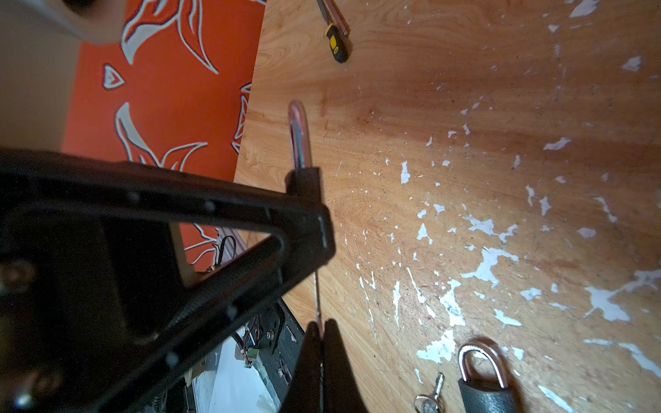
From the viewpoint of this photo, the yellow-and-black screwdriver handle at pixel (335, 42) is 0.295 m away.
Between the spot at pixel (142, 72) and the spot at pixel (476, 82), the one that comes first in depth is the spot at pixel (476, 82).
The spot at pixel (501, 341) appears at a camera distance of 0.153 m.
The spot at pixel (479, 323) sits 0.164 m from the camera.
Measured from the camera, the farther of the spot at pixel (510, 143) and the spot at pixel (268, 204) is the spot at pixel (510, 143).
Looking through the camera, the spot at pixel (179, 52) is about 0.514 m away.
